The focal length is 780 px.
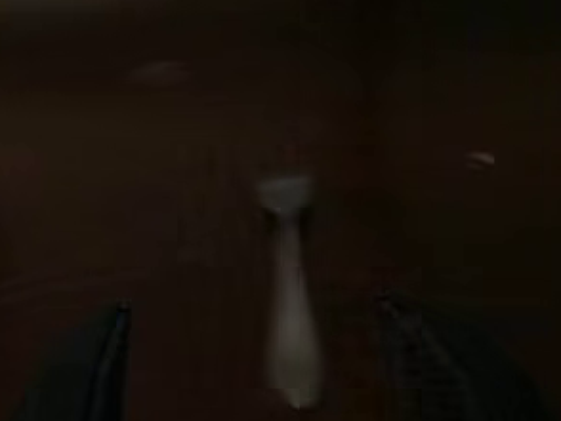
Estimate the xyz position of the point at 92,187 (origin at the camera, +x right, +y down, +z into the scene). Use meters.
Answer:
(-0.098, -0.012, 0.399)

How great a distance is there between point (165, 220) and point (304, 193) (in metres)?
0.07

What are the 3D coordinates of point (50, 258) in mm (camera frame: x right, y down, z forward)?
(-105, 22, 346)

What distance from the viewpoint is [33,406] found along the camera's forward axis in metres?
0.08

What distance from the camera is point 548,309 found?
30.2 centimetres

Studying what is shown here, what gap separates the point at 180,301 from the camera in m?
0.32

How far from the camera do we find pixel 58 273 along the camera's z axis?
0.34m

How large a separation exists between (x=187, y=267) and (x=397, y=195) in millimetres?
108

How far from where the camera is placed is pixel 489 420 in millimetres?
83

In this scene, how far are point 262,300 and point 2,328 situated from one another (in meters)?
0.11

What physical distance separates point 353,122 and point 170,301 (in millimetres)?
177

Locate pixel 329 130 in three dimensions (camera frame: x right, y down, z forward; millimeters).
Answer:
(26, -44, 440)

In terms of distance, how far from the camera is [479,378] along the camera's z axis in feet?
0.29

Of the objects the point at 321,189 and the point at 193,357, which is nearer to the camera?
the point at 193,357

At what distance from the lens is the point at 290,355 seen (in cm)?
28.6

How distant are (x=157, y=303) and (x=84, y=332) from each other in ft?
0.73

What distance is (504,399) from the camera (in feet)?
0.28

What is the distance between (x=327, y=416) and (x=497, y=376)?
0.586 feet

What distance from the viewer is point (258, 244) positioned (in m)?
0.35
